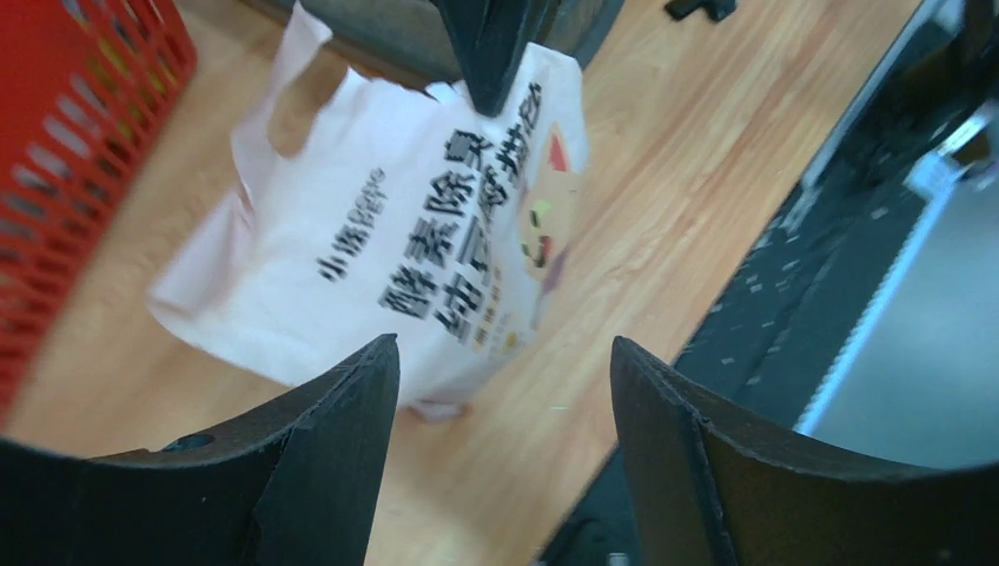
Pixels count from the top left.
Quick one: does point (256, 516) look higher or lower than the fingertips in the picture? lower
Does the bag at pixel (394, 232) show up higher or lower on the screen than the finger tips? higher
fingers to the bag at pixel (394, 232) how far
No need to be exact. 122 mm
